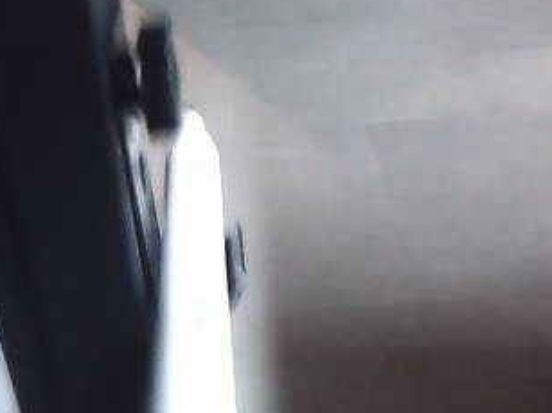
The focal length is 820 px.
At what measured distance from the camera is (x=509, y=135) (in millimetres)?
1902

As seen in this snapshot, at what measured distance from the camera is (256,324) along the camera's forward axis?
146.1 cm

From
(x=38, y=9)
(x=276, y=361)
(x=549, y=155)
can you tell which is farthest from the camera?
(x=549, y=155)

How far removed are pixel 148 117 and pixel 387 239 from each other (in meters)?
1.49

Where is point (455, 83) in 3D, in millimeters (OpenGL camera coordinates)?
(441, 306, -2093)

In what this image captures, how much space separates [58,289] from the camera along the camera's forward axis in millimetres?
164

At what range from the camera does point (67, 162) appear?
0.485 ft

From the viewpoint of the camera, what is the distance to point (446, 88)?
2.07m

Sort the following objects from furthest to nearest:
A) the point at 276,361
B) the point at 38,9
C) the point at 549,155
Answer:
the point at 549,155 > the point at 276,361 > the point at 38,9

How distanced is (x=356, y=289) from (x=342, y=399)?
235 millimetres

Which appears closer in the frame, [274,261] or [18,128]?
[18,128]

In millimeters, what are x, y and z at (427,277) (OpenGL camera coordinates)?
(273, -129, -1546)

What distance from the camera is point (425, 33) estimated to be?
7.618 ft

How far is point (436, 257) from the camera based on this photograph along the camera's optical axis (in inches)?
62.42

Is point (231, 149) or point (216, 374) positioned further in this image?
point (231, 149)

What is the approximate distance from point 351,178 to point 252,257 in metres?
0.32

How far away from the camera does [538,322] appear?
145.2 centimetres

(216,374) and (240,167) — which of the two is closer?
(216,374)

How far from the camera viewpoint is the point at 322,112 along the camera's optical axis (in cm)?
200.8

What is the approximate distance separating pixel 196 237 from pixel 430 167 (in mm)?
1671

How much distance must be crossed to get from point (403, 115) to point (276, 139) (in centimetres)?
31.0

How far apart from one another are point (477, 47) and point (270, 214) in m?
0.87

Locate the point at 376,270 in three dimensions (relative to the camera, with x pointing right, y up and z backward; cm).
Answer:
(18.5, -11.8, -156.3)
